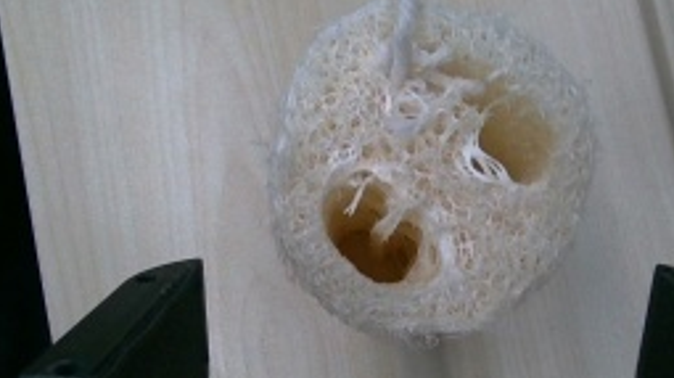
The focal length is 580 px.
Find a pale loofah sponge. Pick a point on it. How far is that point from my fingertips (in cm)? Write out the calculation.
Where the fingertips would meet: pixel (411, 281), depth: about 11.2 cm
Pale loofah sponge: pixel (432, 157), depth: about 10.4 cm
Ahead = object depth - fingertip depth = 10.4 - 11.2 = -0.8 cm
Right of the fingertips: about 0.3 cm
Down from the fingertips: about -2.3 cm
Total distance = sqrt(ahead^2 + right^2 + down^2) = sqrt((-0.8)^2 + 0.3^2 + (-2.3)^2) = 2.5 cm
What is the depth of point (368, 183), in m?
0.10
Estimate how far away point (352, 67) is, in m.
0.10
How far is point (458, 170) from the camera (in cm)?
10.4
